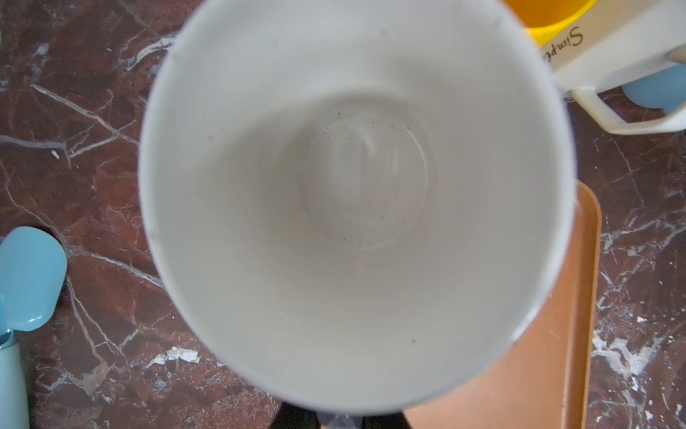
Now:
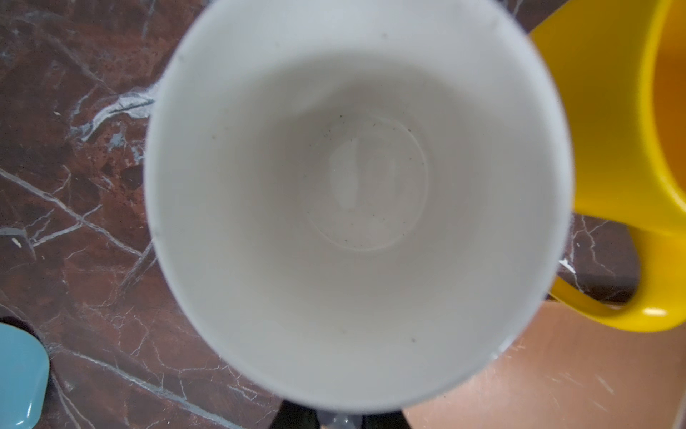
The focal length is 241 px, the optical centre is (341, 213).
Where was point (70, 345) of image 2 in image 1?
[89, 247]
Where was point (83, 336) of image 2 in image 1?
[103, 237]
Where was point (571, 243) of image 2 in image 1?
hidden
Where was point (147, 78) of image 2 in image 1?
[184, 25]
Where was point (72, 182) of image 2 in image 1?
[113, 102]
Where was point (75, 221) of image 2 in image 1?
[111, 134]
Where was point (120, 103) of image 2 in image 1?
[161, 42]
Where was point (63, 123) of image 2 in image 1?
[113, 57]
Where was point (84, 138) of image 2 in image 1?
[128, 68]
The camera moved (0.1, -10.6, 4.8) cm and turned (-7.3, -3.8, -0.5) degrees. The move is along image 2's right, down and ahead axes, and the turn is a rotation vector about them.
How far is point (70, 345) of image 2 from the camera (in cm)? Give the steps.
Match in image 1: (89, 247)
Lens distortion: small, but non-square pixels can throw off triangulation
Depth ≈ 20.3 cm
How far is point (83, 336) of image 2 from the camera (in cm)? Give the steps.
Match in image 1: (103, 237)
Lens distortion: small, but non-square pixels can throw off triangulation
Depth ≈ 20.0 cm
